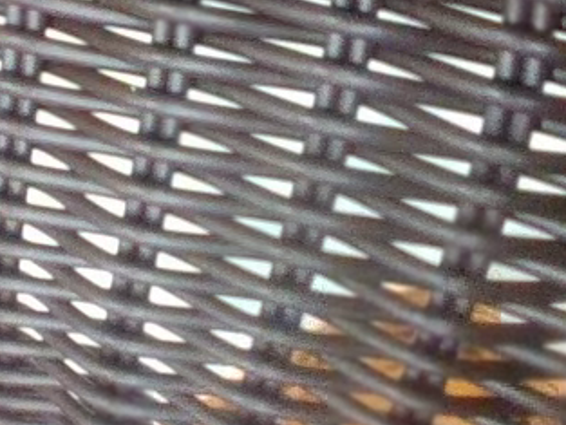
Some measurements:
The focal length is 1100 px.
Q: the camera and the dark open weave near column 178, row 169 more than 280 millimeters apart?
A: no
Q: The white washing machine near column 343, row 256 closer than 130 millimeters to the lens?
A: There isn't a white washing machine in this view.
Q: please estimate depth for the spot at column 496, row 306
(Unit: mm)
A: Somewhere near 168 millimeters.
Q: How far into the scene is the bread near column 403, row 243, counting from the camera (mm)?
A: The camera can't see the bread from here.
